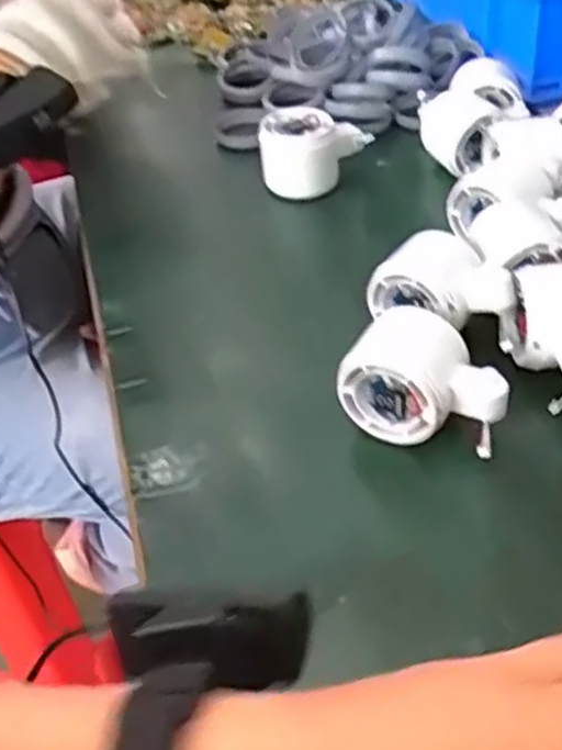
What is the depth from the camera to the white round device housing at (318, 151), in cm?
63.1
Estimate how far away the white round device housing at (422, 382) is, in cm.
42.1
